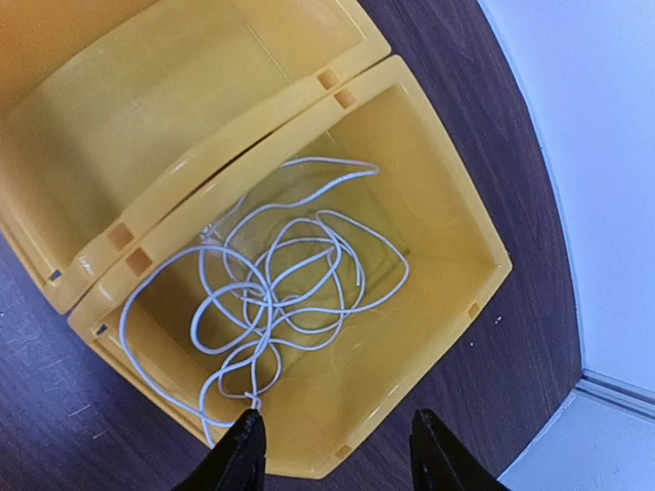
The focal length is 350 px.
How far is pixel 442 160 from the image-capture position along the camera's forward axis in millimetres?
139

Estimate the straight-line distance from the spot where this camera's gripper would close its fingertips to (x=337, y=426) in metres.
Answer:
0.053

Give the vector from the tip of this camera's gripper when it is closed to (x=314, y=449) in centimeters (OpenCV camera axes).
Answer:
(-0.9, 3.6, 4.1)

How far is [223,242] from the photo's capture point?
17.5 cm

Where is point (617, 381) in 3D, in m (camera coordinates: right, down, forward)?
(0.406, 0.196, 0.350)

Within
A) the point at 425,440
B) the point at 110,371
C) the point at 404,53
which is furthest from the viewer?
the point at 404,53

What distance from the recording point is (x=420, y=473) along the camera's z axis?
0.264 ft

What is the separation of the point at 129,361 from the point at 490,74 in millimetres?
325

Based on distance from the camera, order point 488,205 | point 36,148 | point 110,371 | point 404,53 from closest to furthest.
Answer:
1. point 36,148
2. point 110,371
3. point 404,53
4. point 488,205

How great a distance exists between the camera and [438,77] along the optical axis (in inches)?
9.06

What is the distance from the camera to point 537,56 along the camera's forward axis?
0.259m

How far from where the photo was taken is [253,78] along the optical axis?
17.6cm

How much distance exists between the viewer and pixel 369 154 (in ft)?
0.579

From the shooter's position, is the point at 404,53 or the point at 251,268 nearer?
the point at 251,268

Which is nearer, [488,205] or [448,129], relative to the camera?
[448,129]

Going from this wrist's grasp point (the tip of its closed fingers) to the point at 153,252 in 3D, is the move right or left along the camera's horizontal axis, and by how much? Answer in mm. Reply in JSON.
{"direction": "left", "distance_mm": 56}

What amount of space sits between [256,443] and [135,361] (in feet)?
0.244

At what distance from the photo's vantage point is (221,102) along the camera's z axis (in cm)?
17.1

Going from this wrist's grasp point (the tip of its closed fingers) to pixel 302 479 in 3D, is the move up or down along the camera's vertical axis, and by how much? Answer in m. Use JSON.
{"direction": "down", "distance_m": 0.118}

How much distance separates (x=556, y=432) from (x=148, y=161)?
0.560 meters

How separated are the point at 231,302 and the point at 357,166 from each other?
0.104 metres

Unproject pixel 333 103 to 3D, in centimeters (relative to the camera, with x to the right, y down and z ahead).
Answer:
(0.0, -4.9, 11.5)

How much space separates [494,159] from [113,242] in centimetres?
27.0

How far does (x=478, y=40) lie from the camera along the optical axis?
0.808ft

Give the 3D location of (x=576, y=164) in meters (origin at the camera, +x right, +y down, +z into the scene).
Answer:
(0.250, -0.081, 0.289)

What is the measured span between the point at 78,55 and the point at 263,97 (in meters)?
0.111

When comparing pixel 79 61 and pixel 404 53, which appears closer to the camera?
pixel 79 61
